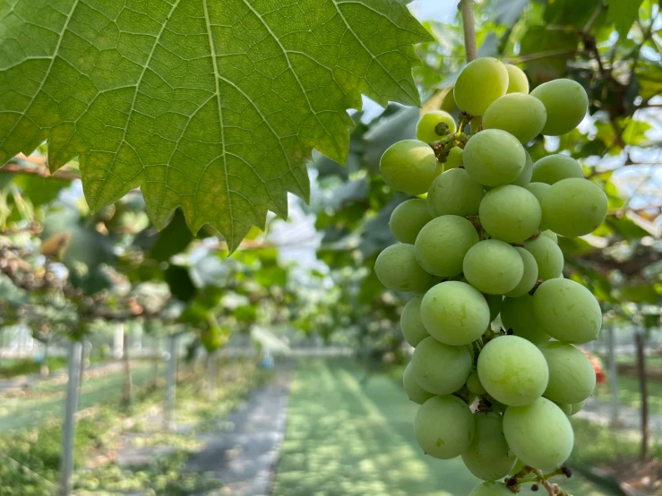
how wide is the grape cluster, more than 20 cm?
No.
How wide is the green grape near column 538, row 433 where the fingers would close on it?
Approx. 2.2 cm.
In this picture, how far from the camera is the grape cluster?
Approx. 27.8 cm.
